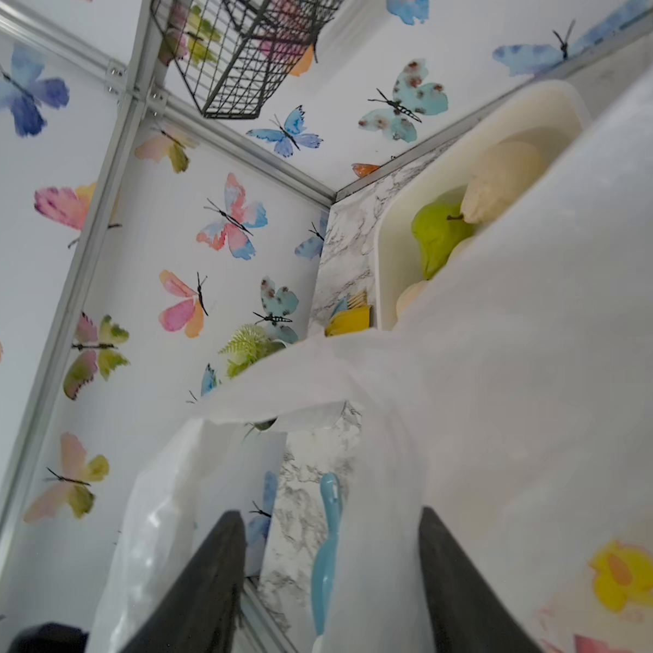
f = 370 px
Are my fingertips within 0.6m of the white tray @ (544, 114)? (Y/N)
Y

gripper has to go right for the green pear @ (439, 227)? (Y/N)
Y

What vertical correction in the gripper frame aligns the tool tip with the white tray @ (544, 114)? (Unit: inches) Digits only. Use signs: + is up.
4

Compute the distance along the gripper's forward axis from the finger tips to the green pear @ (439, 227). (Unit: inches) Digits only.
14

